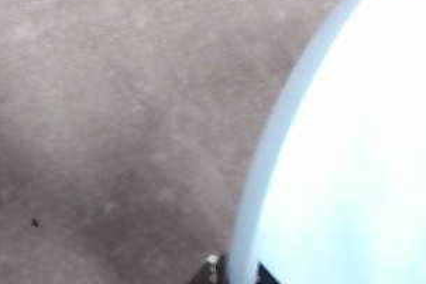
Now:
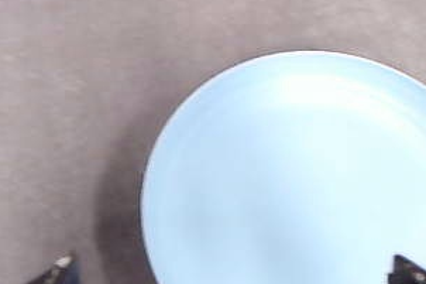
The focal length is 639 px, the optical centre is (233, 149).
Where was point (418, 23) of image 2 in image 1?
[154, 16]
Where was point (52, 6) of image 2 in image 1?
out of view
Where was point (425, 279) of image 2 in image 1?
on the gripper
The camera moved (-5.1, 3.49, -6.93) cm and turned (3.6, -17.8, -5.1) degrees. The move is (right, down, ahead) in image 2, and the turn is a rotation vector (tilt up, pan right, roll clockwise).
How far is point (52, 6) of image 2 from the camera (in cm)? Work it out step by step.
In image 1: out of view, so can't triangulate
Depth by eye ≈ 43.1 cm
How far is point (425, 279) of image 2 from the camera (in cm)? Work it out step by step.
In image 1: it moves with the camera, so can't triangulate
Depth by eye ≈ 11.7 cm
